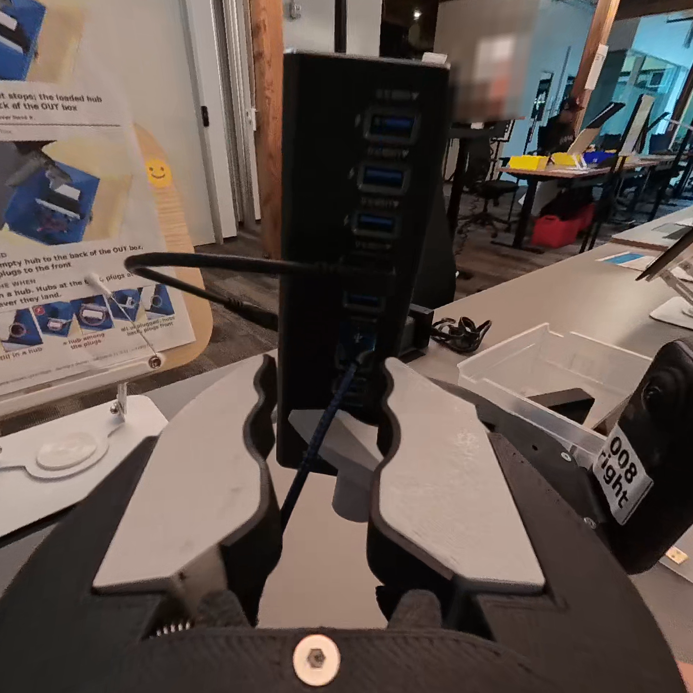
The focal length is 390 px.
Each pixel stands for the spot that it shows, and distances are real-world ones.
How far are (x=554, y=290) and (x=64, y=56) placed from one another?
110.4 centimetres

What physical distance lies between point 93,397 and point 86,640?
6.943ft

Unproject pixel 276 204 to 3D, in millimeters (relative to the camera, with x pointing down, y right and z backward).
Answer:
(-1016, -529, -3015)

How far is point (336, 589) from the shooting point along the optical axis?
1.032 feet

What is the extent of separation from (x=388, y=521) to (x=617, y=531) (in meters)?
0.161

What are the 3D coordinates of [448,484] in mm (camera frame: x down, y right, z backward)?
(29, 21, -78)

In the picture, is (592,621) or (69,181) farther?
(69,181)

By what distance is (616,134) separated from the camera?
5.175 metres

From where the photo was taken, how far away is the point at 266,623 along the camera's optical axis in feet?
0.936

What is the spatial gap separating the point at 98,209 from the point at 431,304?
978mm

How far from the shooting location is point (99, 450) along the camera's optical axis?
436 millimetres

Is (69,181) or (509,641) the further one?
(69,181)

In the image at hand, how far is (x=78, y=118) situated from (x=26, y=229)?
0.338ft

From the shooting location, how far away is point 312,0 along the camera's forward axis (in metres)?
4.687

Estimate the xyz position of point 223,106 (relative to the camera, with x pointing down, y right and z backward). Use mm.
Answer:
(-2334, -1241, -4144)

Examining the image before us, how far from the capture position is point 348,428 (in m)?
0.164

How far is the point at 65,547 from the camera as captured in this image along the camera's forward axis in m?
0.062

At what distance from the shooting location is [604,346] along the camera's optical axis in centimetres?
53.4

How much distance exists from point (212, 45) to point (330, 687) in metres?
4.582

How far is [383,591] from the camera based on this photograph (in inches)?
11.52
